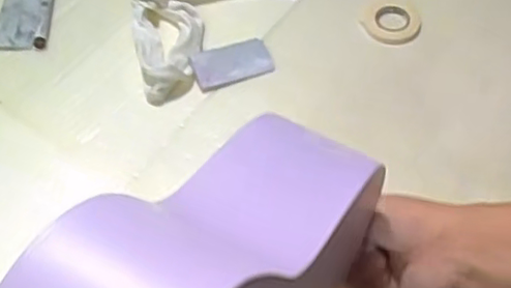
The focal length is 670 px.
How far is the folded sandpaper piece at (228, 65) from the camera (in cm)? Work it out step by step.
Edges: (194, 75), (269, 52)
Actual size: about 7.5 cm
Size in pixels = sqrt((269 - 194)^2 + (75 - 52)^2) = 78 px
Distance = focal length * actual size / size in pixels = 670 * 7.5 / 78 = 64.4 cm
